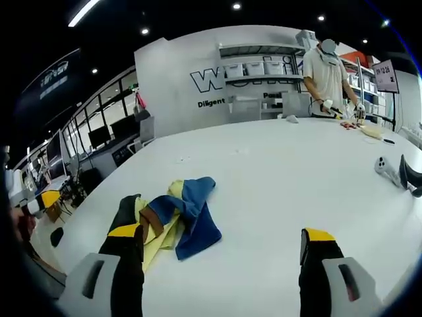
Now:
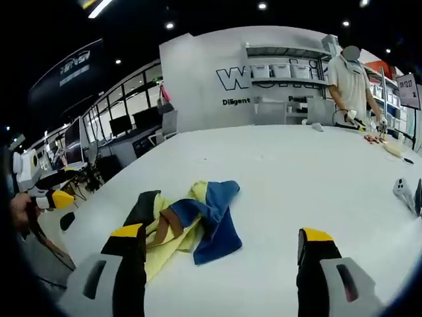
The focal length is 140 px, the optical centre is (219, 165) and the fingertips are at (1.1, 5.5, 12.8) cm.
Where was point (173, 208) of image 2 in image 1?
[150, 206]
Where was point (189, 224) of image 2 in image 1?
[168, 220]
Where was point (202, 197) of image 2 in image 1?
[179, 194]
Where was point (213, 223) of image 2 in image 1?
[191, 218]
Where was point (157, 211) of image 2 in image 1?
[137, 212]
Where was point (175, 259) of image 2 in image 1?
[158, 257]
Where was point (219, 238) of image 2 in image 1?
[198, 231]
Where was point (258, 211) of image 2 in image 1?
[235, 203]
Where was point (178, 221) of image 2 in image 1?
[157, 219]
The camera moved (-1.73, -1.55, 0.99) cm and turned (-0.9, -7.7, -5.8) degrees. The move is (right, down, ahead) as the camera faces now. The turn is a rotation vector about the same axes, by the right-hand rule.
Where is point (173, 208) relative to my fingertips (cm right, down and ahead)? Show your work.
Same point in image 1: (150, 206)
Lens distortion: large, but it has little effect on this depth
Without the rotation = (150, 206) rotated by (0.9, 7.7, 5.8) degrees = (169, 196)
Parallax in y = 196 - 208 = -12 px
Pixels from centre = 196 - 165 = 31 px
Depth = (focal length * move down - pixels from centre * move ahead) / parallax = (140 * (-1.55) - 31 * 0.99) / (-12) = (-217 - 30.69) / (-12) = -247.69 / (-12) = 20.6 cm
Right of the camera ~ -7.4 cm
Down from the camera ~ 6.8 cm
Offset = (right, down, depth) - fingertips = (-7.4, 6.8, 20.6) - (1.1, 5.5, 12.8) = (-8.5, 1.3, 7.8) cm
If I closed now, would that point be between the fingertips? no
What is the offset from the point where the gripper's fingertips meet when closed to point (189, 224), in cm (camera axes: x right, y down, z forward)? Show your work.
Same point in image 1: (168, 220)
Lens distortion: too large to triangulate
Depth ~ 22.3 cm
Right of the camera ~ -5.1 cm
Down from the camera ~ 10.2 cm
Offset = (right, down, depth) - fingertips = (-5.1, 10.2, 22.3) - (1.1, 5.5, 12.8) = (-6.2, 4.7, 9.5) cm
If I closed now, would that point be between the fingertips? no
